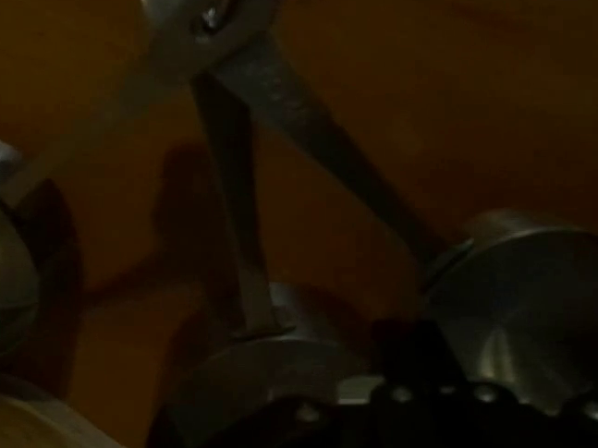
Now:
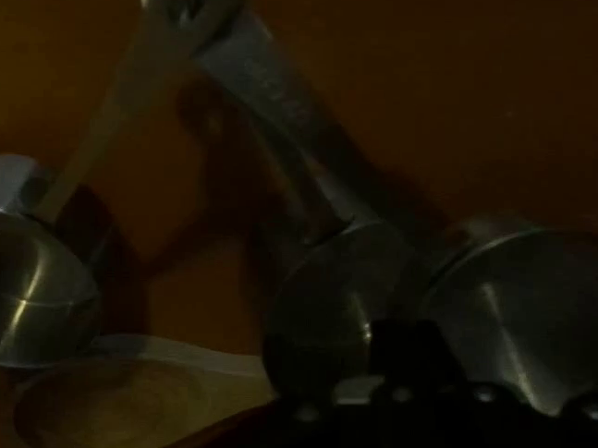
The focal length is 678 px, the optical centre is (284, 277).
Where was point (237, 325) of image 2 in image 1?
[137, 416]
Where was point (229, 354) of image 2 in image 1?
[118, 443]
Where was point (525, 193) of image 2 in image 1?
hidden
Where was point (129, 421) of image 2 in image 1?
out of view
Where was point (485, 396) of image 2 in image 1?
on the gripper
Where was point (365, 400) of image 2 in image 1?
on the gripper
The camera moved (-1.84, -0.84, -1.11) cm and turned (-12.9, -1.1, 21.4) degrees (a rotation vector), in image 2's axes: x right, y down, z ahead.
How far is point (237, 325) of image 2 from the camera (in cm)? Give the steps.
In image 1: (137, 416)
Lens distortion: small
With the camera's turn undone = (137, 416) rotated by (12.9, 1.1, -21.4) degrees = (185, 305)
Parallax in x = 185 - 237 = -52 px
Pixels from centre = 185 - 284 = -99 px
Depth = (focal length × move right - pixels from centre × move ahead) / parallax = (678 × (-1.84) - (-99) × (-1.11)) / (-52) = (-1247.52 - 109.89) / (-52) = -1357.41 / (-52) = 26.1 cm
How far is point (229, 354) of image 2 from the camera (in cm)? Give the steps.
In image 1: (118, 443)
Lens distortion: small
With the camera's turn undone = (118, 443) rotated by (12.9, 1.1, -21.4) degrees = (179, 335)
Parallax in x = 179 - 229 = -50 px
Pixels from centre = 179 - 284 = -105 px
Depth = (focal length × move right - pixels from centre × move ahead) / parallax = (678 × (-1.84) - (-105) × (-1.11)) / (-50) = (-1247.52 - 116.55) / (-50) = -1364.07 / (-50) = 27.3 cm
